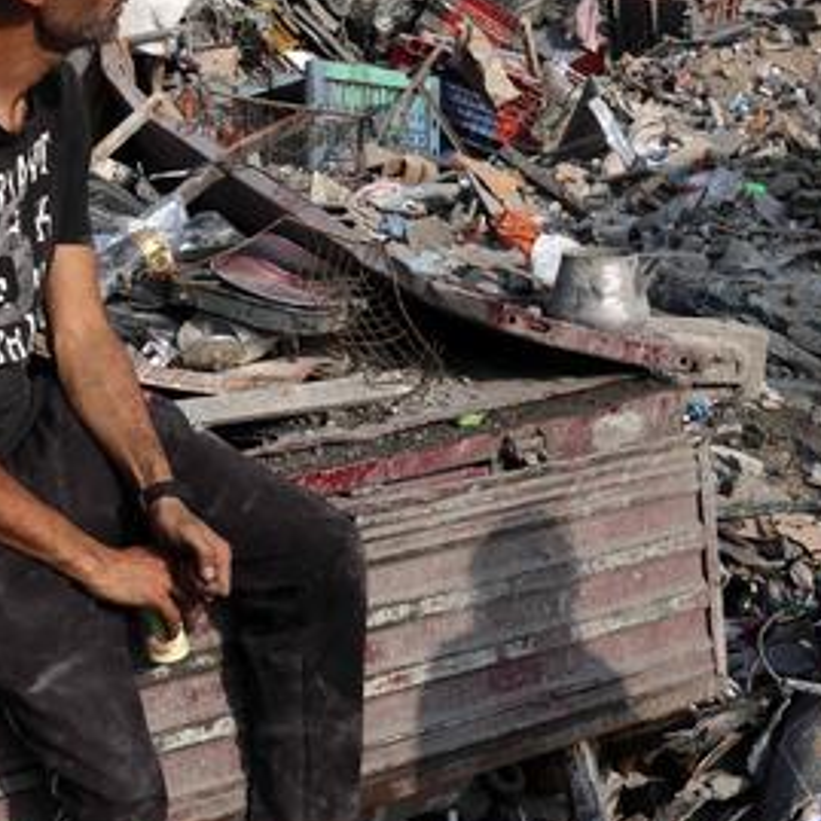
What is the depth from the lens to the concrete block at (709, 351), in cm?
321.9
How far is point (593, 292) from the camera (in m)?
3.229
